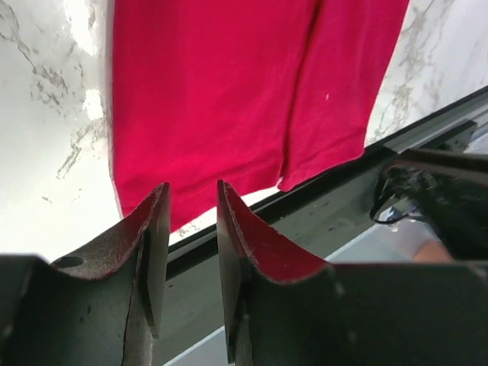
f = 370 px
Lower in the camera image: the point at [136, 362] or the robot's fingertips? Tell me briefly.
In the camera image, the point at [136, 362] appears lower than the robot's fingertips.
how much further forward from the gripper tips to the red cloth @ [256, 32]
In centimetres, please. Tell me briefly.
9.2 cm forward.
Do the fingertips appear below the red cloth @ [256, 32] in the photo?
Yes.
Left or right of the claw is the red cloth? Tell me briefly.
Easy: right.
